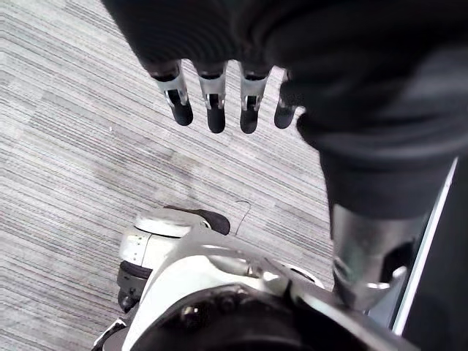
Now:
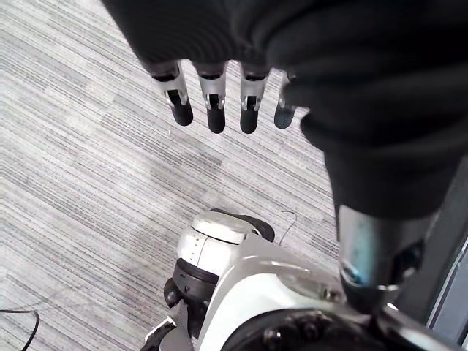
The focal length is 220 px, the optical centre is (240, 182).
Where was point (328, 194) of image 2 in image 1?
[278, 181]
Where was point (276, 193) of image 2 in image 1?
[229, 184]
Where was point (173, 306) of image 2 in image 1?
[129, 310]
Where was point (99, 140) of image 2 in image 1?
[30, 142]
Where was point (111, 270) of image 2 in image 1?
[57, 283]
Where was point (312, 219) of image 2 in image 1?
[265, 206]
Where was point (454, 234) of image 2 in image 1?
hidden
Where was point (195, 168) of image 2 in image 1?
[143, 166]
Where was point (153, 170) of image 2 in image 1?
[96, 171]
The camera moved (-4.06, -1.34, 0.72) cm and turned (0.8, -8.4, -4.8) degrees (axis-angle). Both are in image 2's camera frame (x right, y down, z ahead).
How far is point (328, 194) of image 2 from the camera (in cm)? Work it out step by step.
Match in image 1: (278, 181)
Lens distortion: small
Without the rotation = (278, 181) rotated by (-0.8, 8.4, 4.8) degrees = (312, 189)
Disparity in x = 312 − 328 = -16 px
Pixels from centre = 312 − 240 = 72 px
Depth = (focal length × move right − pixels from centre × move ahead) / disparity = (220 × (-4.06) − 72 × 0.72) / (-16) = (-893.2 − 51.84) / (-16) = -945.04 / (-16) = 59.1 cm
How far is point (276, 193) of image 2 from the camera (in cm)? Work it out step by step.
Match in image 1: (229, 184)
Lens distortion: small
Without the rotation = (229, 184) rotated by (-0.8, 8.4, 4.8) degrees = (261, 188)
Disparity in x = 261 − 276 = -15 px
Pixels from centre = 261 − 240 = 21 px
Depth = (focal length × move right − pixels from centre × move ahead) / disparity = (220 × (-4.06) − 21 × 0.72) / (-15) = (-893.2 − 15.12) / (-15) = -908.32 / (-15) = 60.6 cm
